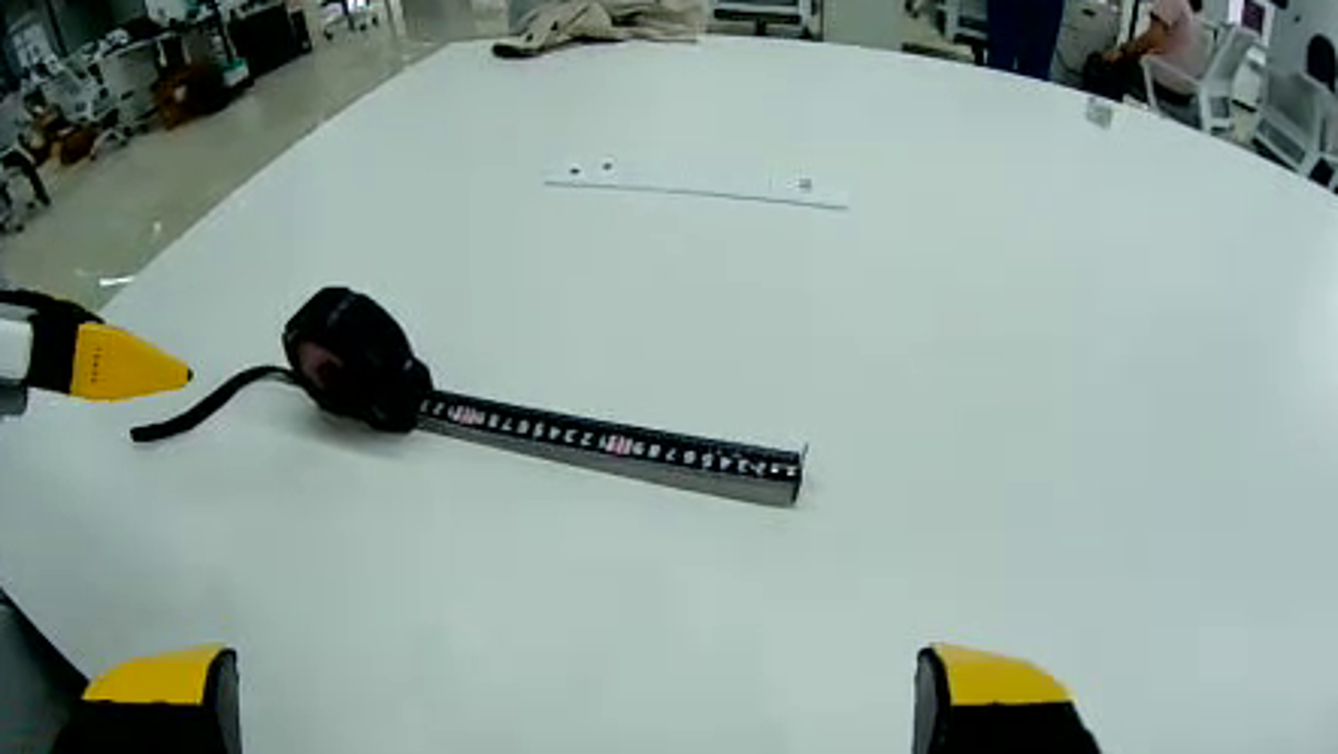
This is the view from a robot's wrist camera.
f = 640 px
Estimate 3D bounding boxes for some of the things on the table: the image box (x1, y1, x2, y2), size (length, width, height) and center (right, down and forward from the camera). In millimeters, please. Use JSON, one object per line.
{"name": "black tape measure", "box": [130, 288, 805, 506], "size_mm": [440, 76, 82], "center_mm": [-148, 14, 346]}

